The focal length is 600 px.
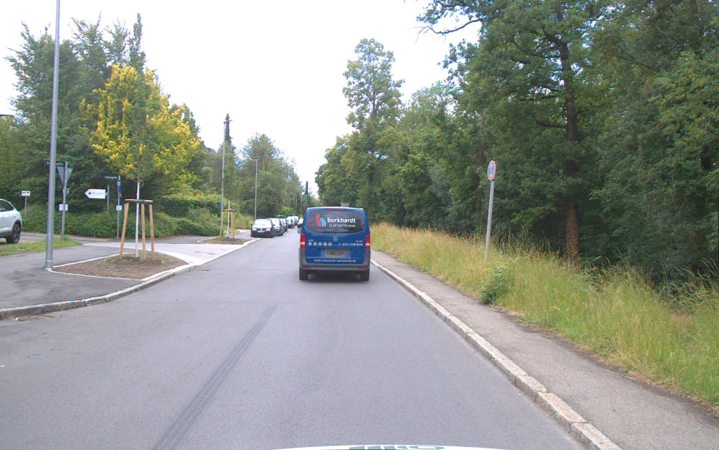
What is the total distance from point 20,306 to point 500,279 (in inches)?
352

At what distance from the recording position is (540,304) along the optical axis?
9923 millimetres

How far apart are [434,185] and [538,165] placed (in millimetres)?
18972

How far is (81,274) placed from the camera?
16.4 meters

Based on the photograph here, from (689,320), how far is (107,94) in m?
37.3

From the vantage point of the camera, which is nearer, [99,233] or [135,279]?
[135,279]

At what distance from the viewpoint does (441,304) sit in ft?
38.5

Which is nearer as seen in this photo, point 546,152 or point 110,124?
point 546,152

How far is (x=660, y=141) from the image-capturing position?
18.9 m

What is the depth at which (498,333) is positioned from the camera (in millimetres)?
8850

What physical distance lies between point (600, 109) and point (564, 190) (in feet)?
11.5

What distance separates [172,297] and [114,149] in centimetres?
2121

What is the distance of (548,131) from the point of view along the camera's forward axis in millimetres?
25842

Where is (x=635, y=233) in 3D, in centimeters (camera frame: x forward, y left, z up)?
(2243, -1003, -41)

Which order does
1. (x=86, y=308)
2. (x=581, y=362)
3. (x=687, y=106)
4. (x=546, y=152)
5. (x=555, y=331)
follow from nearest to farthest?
(x=581, y=362), (x=555, y=331), (x=86, y=308), (x=687, y=106), (x=546, y=152)

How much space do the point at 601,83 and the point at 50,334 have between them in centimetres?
2556

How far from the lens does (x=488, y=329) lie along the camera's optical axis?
9.16m

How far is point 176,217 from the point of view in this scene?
43230 millimetres

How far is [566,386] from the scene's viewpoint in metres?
5.94

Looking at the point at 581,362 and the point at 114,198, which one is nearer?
the point at 581,362

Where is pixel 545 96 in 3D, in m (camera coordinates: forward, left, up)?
(28.67, -8.55, 5.64)

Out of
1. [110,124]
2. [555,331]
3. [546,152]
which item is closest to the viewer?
[555,331]

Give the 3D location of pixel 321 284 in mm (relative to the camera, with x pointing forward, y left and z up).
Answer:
(16066, 1172, -1604)
